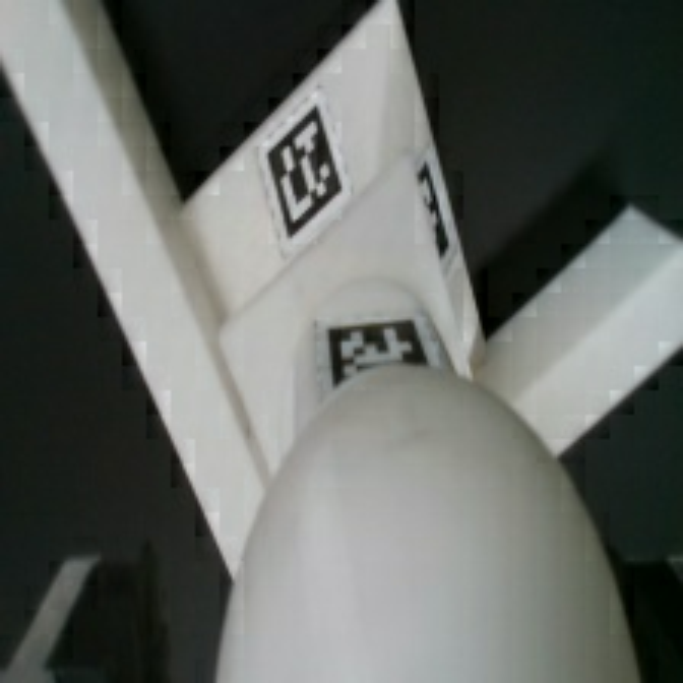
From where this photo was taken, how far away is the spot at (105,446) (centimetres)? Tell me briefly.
About 19cm from the camera.
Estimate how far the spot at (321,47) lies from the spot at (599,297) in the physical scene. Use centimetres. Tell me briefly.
About 11cm.
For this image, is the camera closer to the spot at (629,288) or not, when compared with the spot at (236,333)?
no
